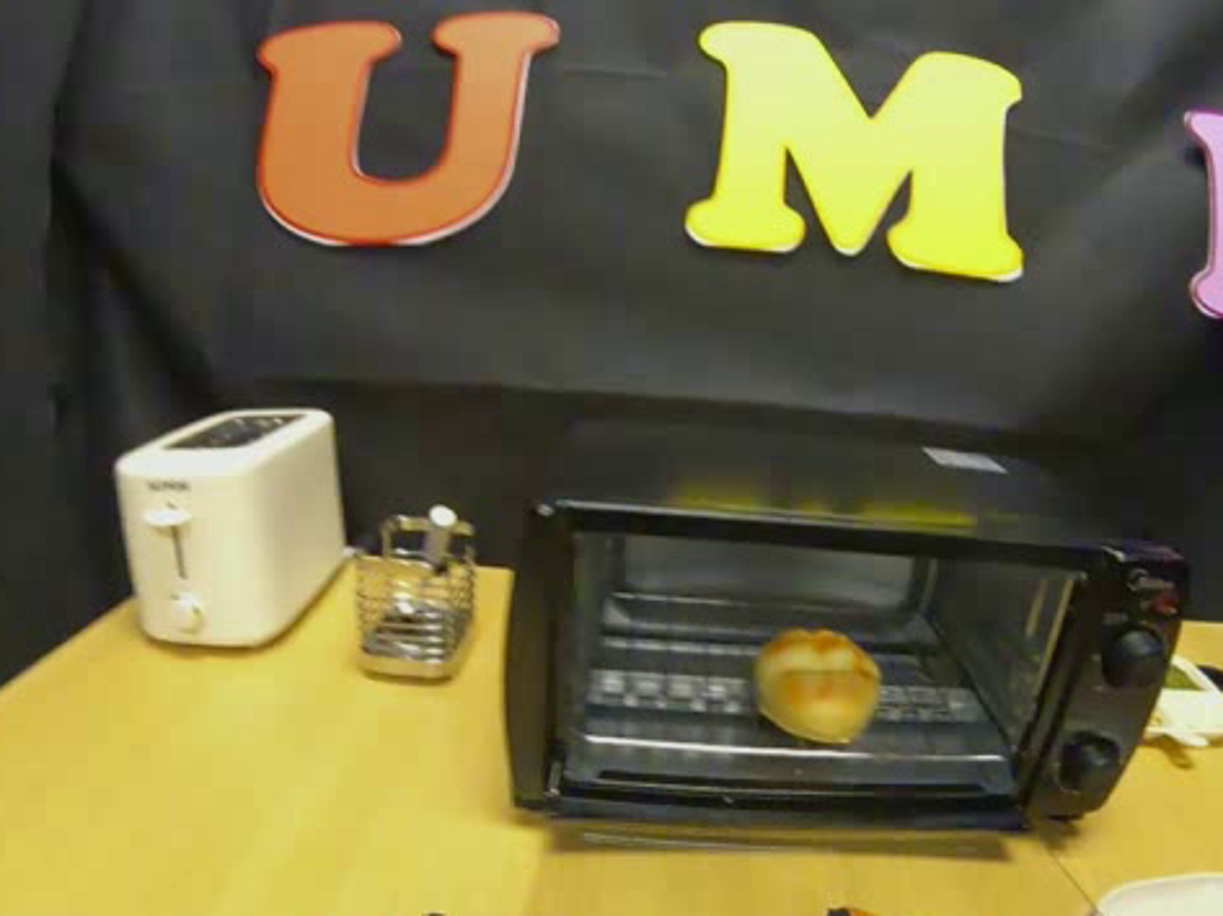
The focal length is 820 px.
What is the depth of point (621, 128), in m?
0.700
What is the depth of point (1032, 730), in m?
0.405
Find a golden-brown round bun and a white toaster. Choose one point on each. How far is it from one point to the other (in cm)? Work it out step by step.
Golden-brown round bun: pixel (823, 684), depth: about 42.3 cm
White toaster: pixel (223, 490), depth: about 51.6 cm
Offset across the image: about 40.9 cm
Depth offset = 51.6 - 42.3 = 9.3 cm
Distance = sqrt(offset across the image^2 + depth offset^2) = sqrt(40.9^2 + 9.3^2) = 41.9 cm
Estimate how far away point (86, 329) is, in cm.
73.9
